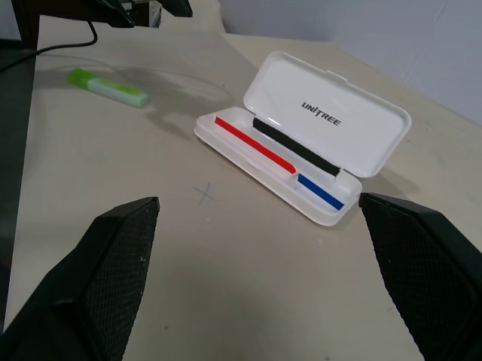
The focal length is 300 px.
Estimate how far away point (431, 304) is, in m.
0.07
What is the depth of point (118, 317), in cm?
6.8
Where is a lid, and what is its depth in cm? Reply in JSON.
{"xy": [347, 124], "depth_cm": 34.3}
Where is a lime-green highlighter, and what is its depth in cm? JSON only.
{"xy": [80, 78], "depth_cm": 39.8}
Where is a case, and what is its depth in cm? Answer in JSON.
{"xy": [325, 120], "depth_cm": 35.4}
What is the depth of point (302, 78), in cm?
36.8
